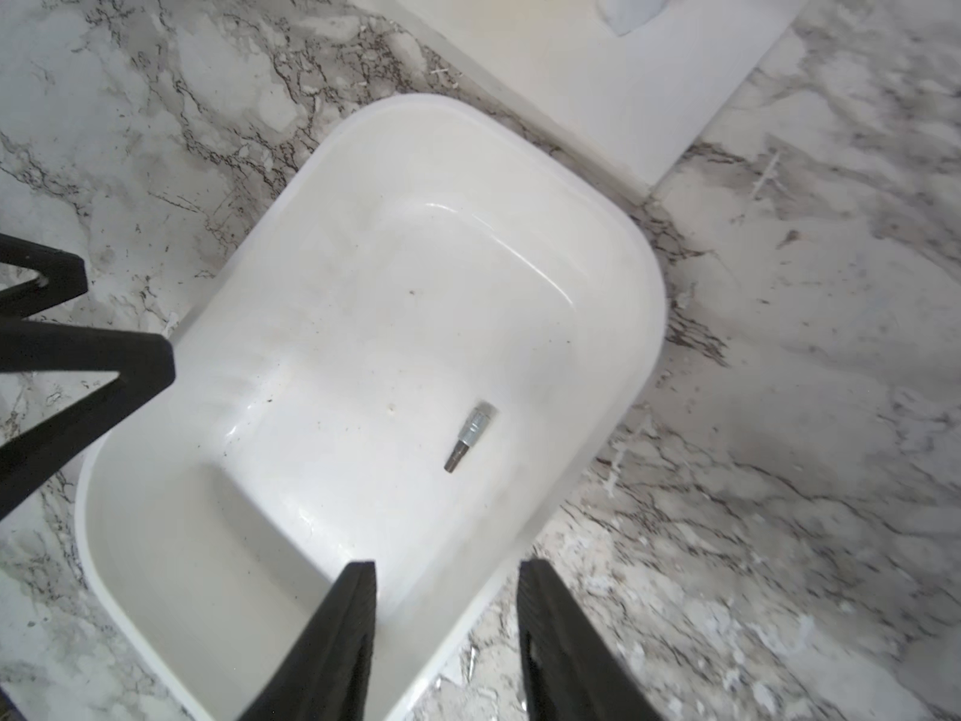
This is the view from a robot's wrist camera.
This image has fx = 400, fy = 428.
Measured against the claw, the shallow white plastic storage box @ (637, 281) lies right.
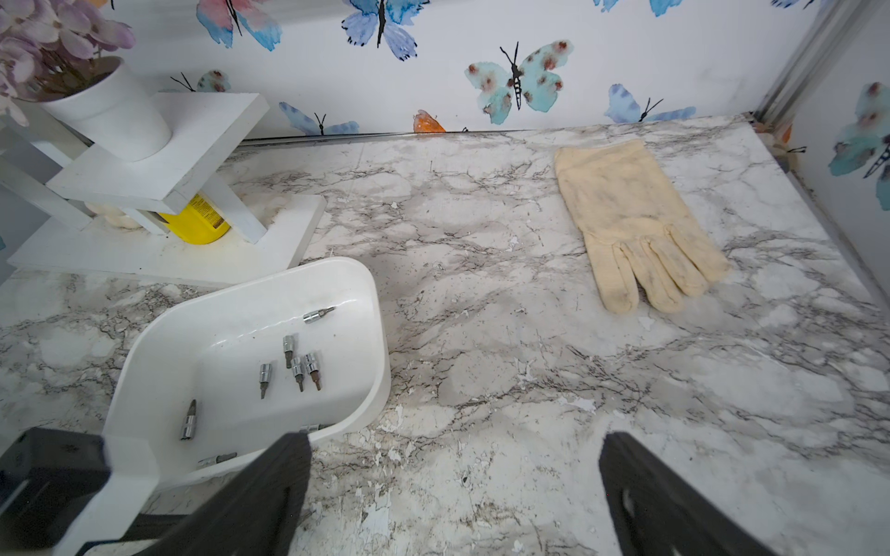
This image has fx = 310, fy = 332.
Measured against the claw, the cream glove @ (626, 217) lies right.
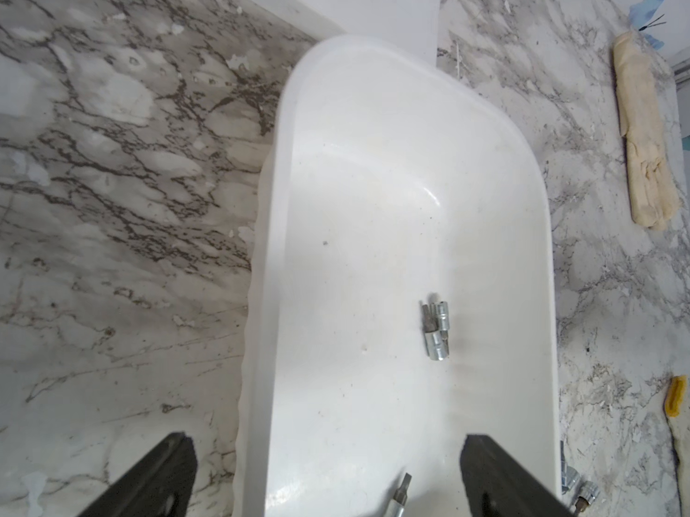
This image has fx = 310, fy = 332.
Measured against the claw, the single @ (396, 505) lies right.
